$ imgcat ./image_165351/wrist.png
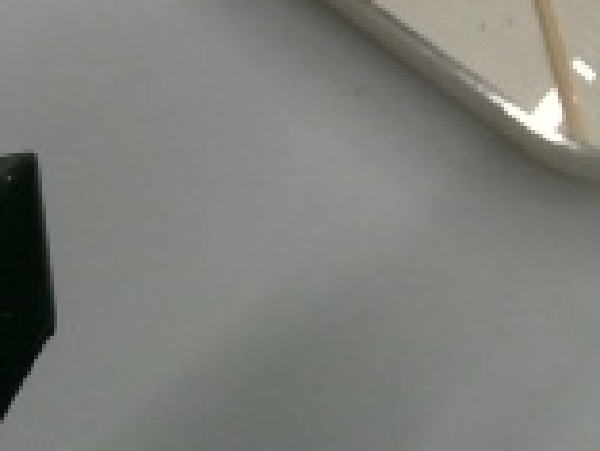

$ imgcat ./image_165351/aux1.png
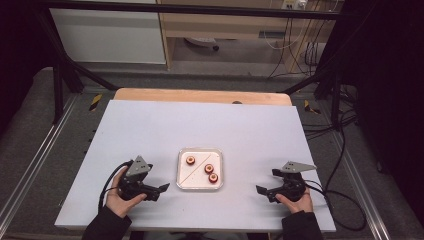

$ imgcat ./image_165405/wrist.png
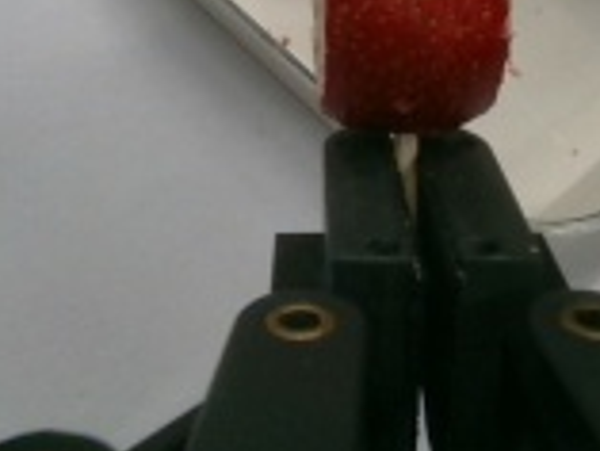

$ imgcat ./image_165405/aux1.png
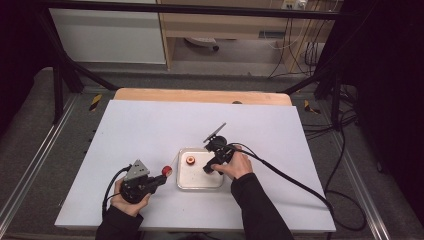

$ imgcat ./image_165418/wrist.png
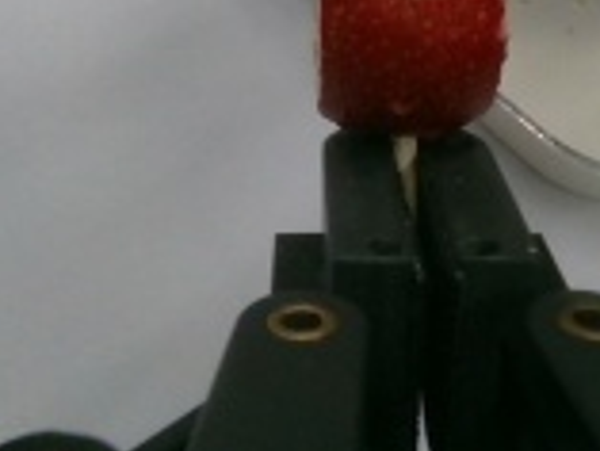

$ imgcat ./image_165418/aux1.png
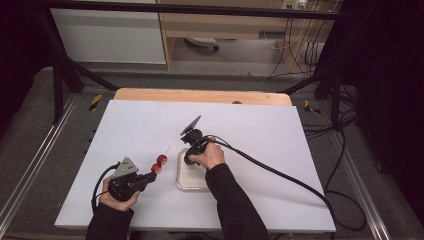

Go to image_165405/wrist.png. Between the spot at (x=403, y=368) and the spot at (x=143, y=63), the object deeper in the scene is the spot at (x=143, y=63).
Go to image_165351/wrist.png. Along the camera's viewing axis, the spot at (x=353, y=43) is 17.5cm out.
